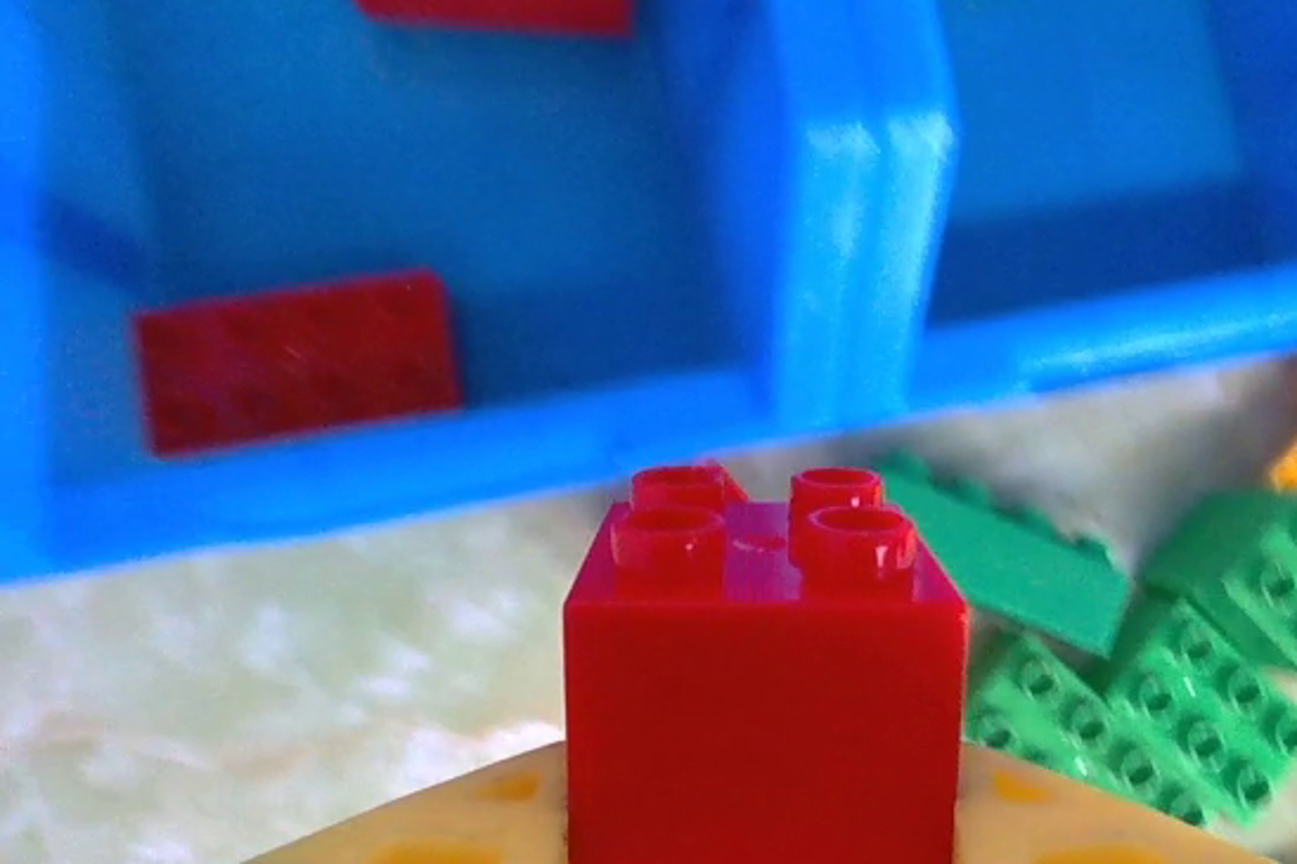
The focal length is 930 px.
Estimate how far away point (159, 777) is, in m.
0.209
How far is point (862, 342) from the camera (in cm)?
15.9
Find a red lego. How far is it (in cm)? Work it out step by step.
Location: (765, 649)
Opposite edges: (569, 740), (957, 740)
Size in the image = 957 - 569 = 388 px
Physical size ≈ 3.0 cm
Depth = focal length × physical size / size in the image = 930 × 3.0 / 388 = 7.2 cm
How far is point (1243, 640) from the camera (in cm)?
21.9
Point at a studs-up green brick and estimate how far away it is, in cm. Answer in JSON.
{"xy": [1265, 564], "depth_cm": 20.5}
